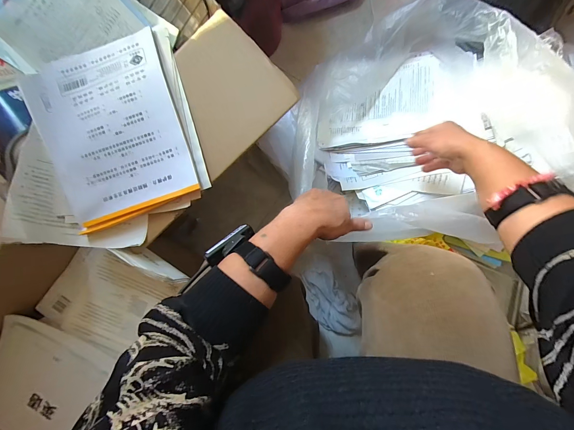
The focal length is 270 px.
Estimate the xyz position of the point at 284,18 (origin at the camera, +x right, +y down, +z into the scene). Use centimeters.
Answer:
(-0.7, -59.8, 82.8)

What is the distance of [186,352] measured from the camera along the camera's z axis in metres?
0.245

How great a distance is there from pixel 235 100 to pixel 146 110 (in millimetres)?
133

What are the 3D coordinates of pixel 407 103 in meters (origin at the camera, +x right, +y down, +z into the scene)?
(0.281, -0.262, 0.638)

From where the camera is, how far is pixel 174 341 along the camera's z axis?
0.248 metres

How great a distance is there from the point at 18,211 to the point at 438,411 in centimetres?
53.9

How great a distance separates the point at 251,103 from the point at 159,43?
0.169 m

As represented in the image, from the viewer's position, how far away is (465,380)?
206mm

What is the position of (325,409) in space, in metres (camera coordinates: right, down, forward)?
(0.027, 0.136, 0.191)

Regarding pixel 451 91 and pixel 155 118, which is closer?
pixel 155 118

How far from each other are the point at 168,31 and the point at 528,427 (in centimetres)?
60.6

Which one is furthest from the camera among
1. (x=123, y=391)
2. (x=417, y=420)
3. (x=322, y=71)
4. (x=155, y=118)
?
(x=322, y=71)

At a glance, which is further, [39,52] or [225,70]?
[39,52]

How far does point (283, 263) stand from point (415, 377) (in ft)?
0.512

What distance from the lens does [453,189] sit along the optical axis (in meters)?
0.585

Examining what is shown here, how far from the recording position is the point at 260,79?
41.2 centimetres

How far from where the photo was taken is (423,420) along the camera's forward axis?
0.180 metres

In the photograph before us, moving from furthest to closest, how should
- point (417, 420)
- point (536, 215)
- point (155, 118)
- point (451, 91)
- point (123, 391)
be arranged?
1. point (451, 91)
2. point (155, 118)
3. point (536, 215)
4. point (123, 391)
5. point (417, 420)

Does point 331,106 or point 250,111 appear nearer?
point 250,111

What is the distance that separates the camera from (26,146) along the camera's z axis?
41.0 centimetres

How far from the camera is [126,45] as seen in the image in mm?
428

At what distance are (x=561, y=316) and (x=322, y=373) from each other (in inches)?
9.00

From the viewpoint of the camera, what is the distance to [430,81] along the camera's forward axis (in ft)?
2.037
